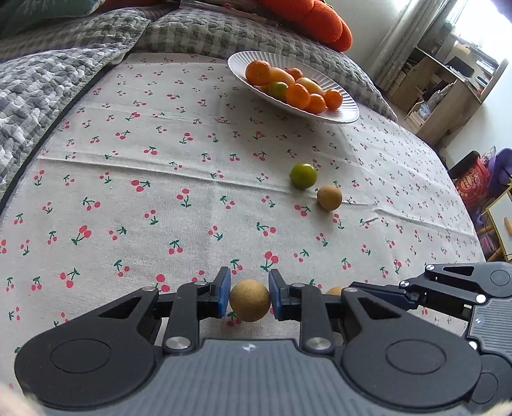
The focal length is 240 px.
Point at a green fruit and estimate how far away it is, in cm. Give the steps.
Pixel: (303, 176)
Opposite edges: (302, 190), (304, 163)
Size in the image = √((304 − 302)² + (190 − 163)²) = 27 px
Real size ≈ 2.7 cm
Depth = focal length × real size ÷ size in the image = 240 × 2.7 ÷ 27 = 24.0 cm
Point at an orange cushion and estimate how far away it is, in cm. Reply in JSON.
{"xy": [320, 22], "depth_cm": 39.9}
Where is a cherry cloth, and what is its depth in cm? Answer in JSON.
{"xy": [159, 191], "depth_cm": 19.4}
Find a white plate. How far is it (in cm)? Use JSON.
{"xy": [347, 110], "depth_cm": 31.9}
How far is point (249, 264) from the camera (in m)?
0.18
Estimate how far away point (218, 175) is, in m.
0.22
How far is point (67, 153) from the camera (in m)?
0.18
